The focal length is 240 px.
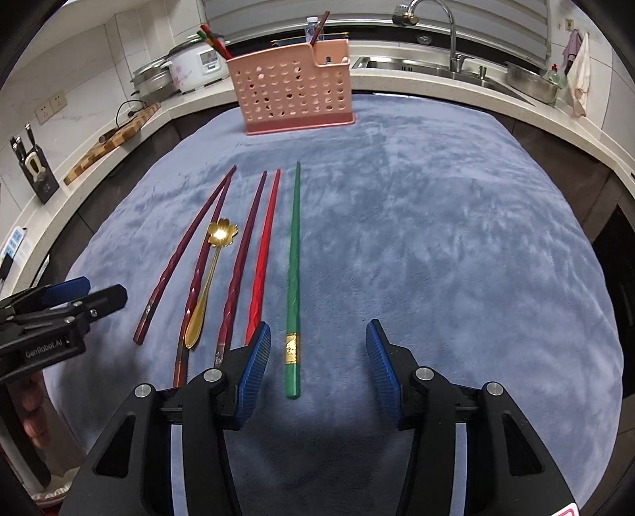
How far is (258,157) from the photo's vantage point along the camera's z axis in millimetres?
301

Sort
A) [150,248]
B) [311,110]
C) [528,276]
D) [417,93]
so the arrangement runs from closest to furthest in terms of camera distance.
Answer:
[528,276] → [150,248] → [311,110] → [417,93]

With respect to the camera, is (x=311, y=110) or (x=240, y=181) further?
(x=311, y=110)

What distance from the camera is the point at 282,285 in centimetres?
17.5

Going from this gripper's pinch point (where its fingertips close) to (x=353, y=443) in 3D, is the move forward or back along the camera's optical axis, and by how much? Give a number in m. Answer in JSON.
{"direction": "back", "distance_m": 0.022}

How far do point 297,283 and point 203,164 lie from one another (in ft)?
0.900

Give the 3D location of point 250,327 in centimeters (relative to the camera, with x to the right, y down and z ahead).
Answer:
(-4.5, 3.9, 15.2)

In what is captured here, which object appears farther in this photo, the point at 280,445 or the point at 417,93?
the point at 417,93

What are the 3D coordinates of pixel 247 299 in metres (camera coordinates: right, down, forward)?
(-0.052, 0.023, 0.172)

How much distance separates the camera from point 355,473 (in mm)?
96

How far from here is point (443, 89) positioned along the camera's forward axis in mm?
409

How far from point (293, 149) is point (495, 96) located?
54.6 cm

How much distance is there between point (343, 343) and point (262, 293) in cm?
6.7

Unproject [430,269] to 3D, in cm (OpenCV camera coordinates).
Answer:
(8.0, 0.2, 16.4)

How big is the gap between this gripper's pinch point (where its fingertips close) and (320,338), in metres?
0.020

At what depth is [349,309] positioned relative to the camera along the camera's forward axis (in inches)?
6.16

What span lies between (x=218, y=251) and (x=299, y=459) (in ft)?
0.571

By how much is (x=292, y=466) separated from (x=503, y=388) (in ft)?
0.368

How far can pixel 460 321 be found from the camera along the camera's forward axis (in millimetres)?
138

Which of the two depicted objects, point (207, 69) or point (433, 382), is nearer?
point (433, 382)

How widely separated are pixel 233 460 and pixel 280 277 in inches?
5.17

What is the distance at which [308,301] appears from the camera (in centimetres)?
16.4

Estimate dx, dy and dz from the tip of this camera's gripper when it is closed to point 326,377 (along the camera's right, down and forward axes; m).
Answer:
(0.003, 0.028, 0.003)

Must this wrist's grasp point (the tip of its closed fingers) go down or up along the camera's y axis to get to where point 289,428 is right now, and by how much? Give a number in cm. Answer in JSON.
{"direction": "down", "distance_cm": 5.4}

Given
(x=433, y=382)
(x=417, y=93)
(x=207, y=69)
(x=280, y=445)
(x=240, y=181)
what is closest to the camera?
(x=433, y=382)

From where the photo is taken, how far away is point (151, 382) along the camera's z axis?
0.137 meters

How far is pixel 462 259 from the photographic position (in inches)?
6.47
